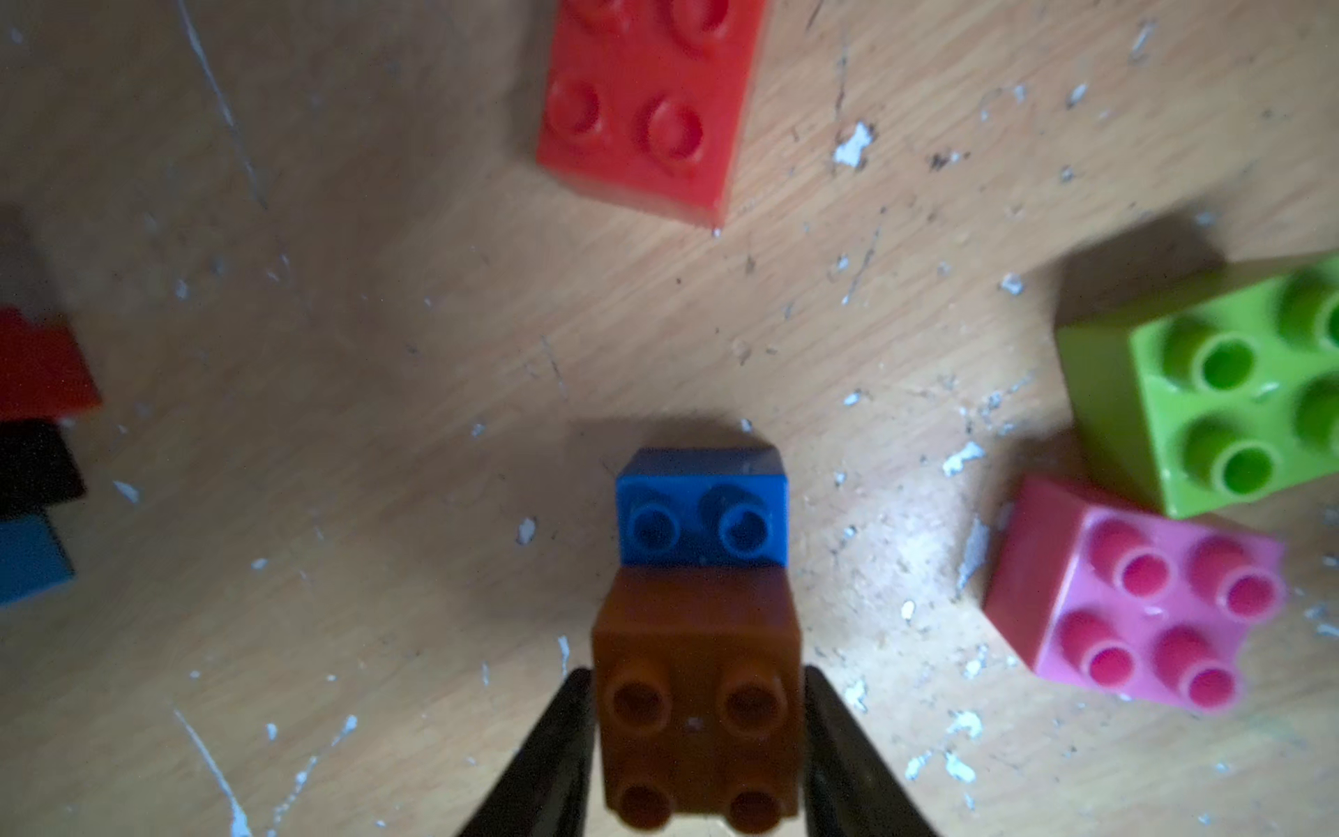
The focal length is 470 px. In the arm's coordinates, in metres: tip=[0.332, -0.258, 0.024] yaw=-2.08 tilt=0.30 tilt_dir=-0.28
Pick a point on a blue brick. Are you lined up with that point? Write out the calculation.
Blue brick: pixel (701, 518)
Spot straight below the gripper: (685, 688)
Offset right in the picture ~ 0.003 m
Offset up in the picture ~ 0.035 m
Picture right, in the arm's axes = (cos(yaw), sin(yaw)) = (cos(-2.08), sin(-2.08)) = (-0.487, -0.873)
Picture up, in the arm's axes = (-sin(yaw), cos(yaw)) = (0.873, -0.487)
Move = offset right * picture right + offset up * picture up = 0.003 * (-0.487, -0.873) + 0.035 * (0.873, -0.487) = (0.029, -0.020) m
Goal = tip + move = (0.332, -0.258) + (0.029, -0.020) = (0.361, -0.278) m
Length of the move = sqrt(0.029**2 + (-0.020)**2) = 0.035 m
Lined up (within 0.02 m)? 0.035 >= 0.02, so no
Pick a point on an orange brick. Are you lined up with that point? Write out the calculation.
Orange brick: pixel (695, 732)
Spot straight below the gripper: (685, 688)
Offset right in the picture ~ 0.003 m
Offset up in the picture ~ 0.007 m (measured in the arm's xy plane; from this camera angle, the point appears below the landing spot)
Picture right, in the arm's axes = (cos(yaw), sin(yaw)) = (cos(-2.08), sin(-2.08)) = (-0.487, -0.873)
Picture up, in the arm's axes = (-sin(yaw), cos(yaw)) = (0.873, -0.487)
Move = offset right * picture right + offset up * picture up = 0.003 * (-0.487, -0.873) + 0.007 * (0.873, -0.487) = (0.005, -0.006) m
Goal = tip + move = (0.332, -0.258) + (0.005, -0.006) = (0.337, -0.264) m
Length of the move = sqrt(0.005**2 + (-0.006)**2) = 0.008 m
Lined up (within 0.02 m)? 0.008 < 0.02, so yes
